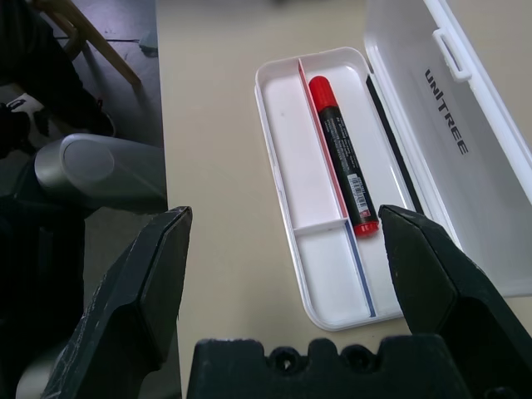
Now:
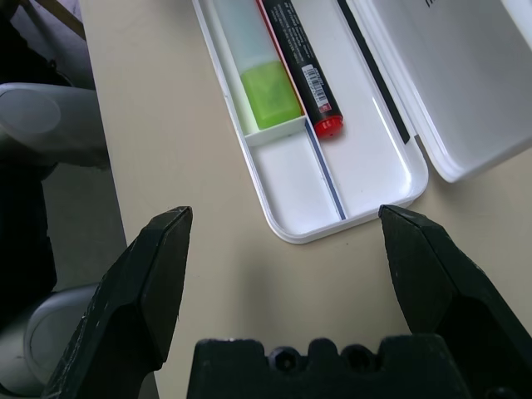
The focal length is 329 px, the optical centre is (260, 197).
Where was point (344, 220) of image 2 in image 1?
[374, 317]
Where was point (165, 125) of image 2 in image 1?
[222, 205]
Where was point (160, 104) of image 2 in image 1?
[220, 186]
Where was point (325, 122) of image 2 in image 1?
[364, 226]
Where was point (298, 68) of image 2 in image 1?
[343, 175]
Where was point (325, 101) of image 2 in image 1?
[365, 208]
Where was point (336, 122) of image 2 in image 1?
[373, 227]
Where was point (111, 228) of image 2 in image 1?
hidden
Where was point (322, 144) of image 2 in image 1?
[358, 241]
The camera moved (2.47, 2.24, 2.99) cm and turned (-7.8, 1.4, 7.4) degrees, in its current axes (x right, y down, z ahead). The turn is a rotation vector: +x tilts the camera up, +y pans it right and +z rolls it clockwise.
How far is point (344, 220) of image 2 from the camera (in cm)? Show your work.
Same point in image 1: (374, 317)
Lens distortion: small
Corrected for the turn = (374, 317) rotated by (7.8, -1.4, -7.4) degrees = (372, 253)
Shift in y = 253 - 220 = 33 px
Pixels from centre = 253 - 197 = 56 px
Depth = (focal length * move down - pixels from centre * move ahead) / shift = (329 * 2.24 - 56 * 2.99) / 33 = (736.96 - 167.44) / 33 = 569.52 / 33 = 17.3 cm
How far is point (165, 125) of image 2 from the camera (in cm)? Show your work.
Same point in image 1: (222, 205)
Lens distortion: small
Corrected for the turn = (222, 205) rotated by (7.8, -1.4, -7.4) degrees = (212, 166)
Shift in x = 212 - 165 = 47 px
Pixels from centre = 212 - 260 = -48 px
Depth = (focal length * move right - pixels from centre * move ahead) / shift = (329 * 2.47 - (-48) * 2.99) / 47 = (812.63 - (-143.52)) / 47 = 956.15 / 47 = 20.3 cm
